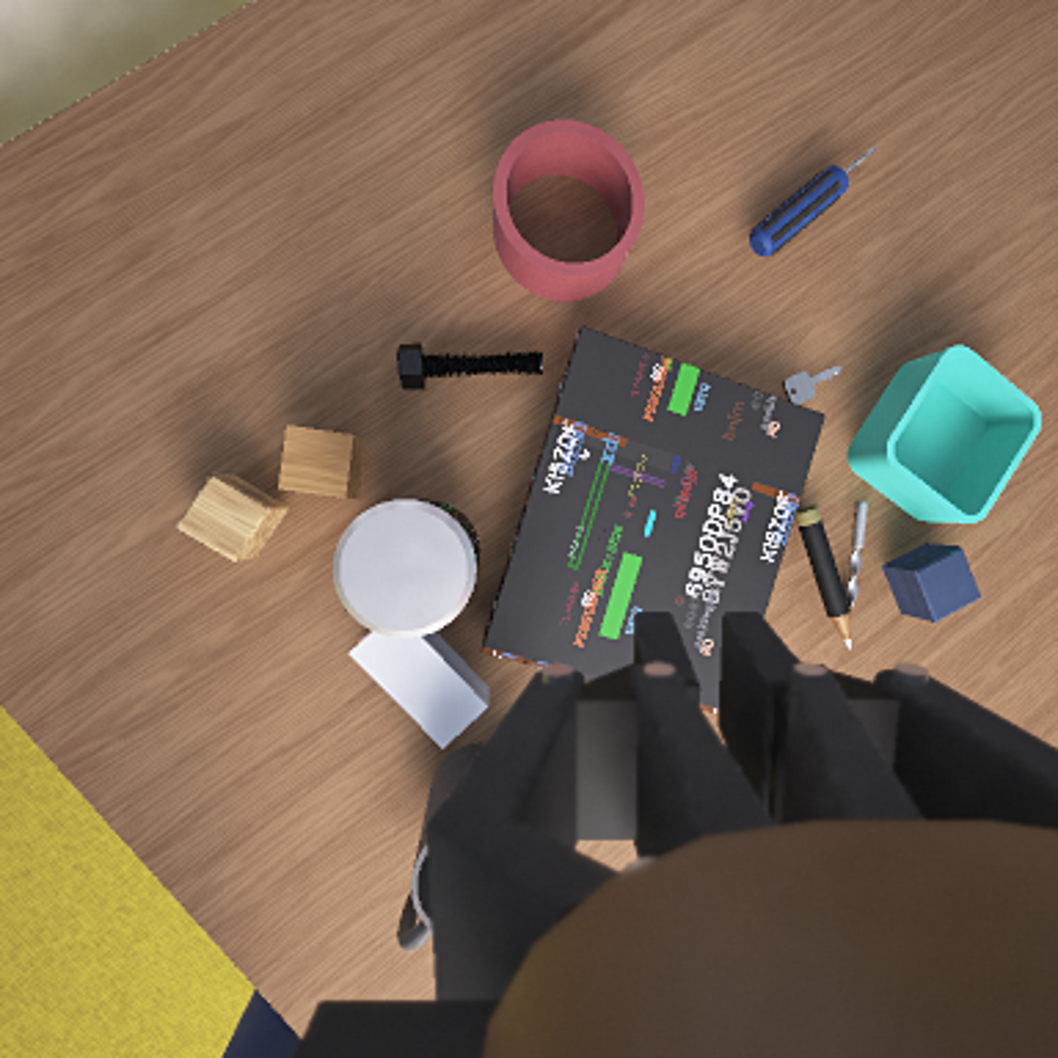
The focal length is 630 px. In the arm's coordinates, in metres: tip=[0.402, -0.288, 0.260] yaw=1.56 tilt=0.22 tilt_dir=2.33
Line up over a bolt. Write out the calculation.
Bolt: at (461, 365)
Spot straight below the gripper: (556, 557)
Error right in the image ≈ -0.057 m
Error up in the image ≈ 0.121 m
Image right, in the arm's axes = (cos(yaw), sin(yaw)) = (cos(1.56), sin(1.56)) = (0.011, 1.000)
Image up, in the arm's axes = (-sin(yaw), cos(yaw)) = (-1.000, 0.011)
Move = error right * image right + error up * image up = -0.057 * (0.011, 1.000) + 0.121 * (-1.000, 0.011) = (-0.122, -0.056) m
New position = tip + move = (0.402, -0.288) + (-0.122, -0.056) = (0.280, -0.344) m
Distance to move = sqrt((-0.122)^2 + (-0.056)^2) = 0.134 m
Lined up before the move (within 0.02 m)? 0.134 >= 0.02, so no
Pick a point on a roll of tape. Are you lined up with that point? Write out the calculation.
Roll of tape: at (588, 166)
Spot straight below the gripper: (556, 557)
Error right in the image ≈ 0.023 m
Error up in the image ≈ 0.250 m
Image right, in the arm's axes = (cos(yaw), sin(yaw)) = (cos(1.56), sin(1.56)) = (0.011, 1.000)
Image up, in the arm's axes = (-sin(yaw), cos(yaw)) = (-1.000, 0.011)
Move = error right * image right + error up * image up = 0.023 * (0.011, 1.000) + 0.250 * (-1.000, 0.011) = (-0.250, 0.026) m
New position = tip + move = (0.402, -0.288) + (-0.250, 0.026) = (0.152, -0.262) m
Distance to move = sqrt((-0.250)^2 + 0.026^2) = 0.251 m
Lined up (within 0.02 m)? 0.251 >= 0.02, so no
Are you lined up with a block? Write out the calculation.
Block: at (425, 681)
Spot straight below the gripper: (556, 557)
Error right in the image ≈ -0.079 m
Error up in the image ≈ -0.072 m
Image right, in the arm's axes = (cos(yaw), sin(yaw)) = (cos(1.56), sin(1.56)) = (0.011, 1.000)
Image up, in the arm's axes = (-sin(yaw), cos(yaw)) = (-1.000, 0.011)
Move = error right * image right + error up * image up = -0.079 * (0.011, 1.000) + (-0.072) * (-1.000, 0.011) = (0.071, -0.080) m
New position = tip + move = (0.402, -0.288) + (0.071, -0.080) = (0.473, -0.368) m
Distance to move = sqrt(0.071^2 + (-0.080)^2) = 0.107 m
Lined up (within 0.02 m)? 0.107 >= 0.02, so no
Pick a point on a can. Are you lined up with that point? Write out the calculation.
Can: at (406, 566)
Spot straight below the gripper: (556, 557)
Error right in the image ≈ -0.079 m
Error up in the image ≈ 0.005 m
Image right, in the arm's axes = (cos(yaw), sin(yaw)) = (cos(1.56), sin(1.56)) = (0.011, 1.000)
Image up, in the arm's axes = (-sin(yaw), cos(yaw)) = (-1.000, 0.011)
Move = error right * image right + error up * image up = -0.079 * (0.011, 1.000) + 0.005 * (-1.000, 0.011) = (-0.006, -0.079) m
New position = tip + move = (0.402, -0.288) + (-0.006, -0.079) = (0.396, -0.367) m
Distance to move = sqrt((-0.006)^2 + (-0.079)^2) = 0.079 m
Lined up (within 0.02 m)? 0.079 >= 0.02, so no
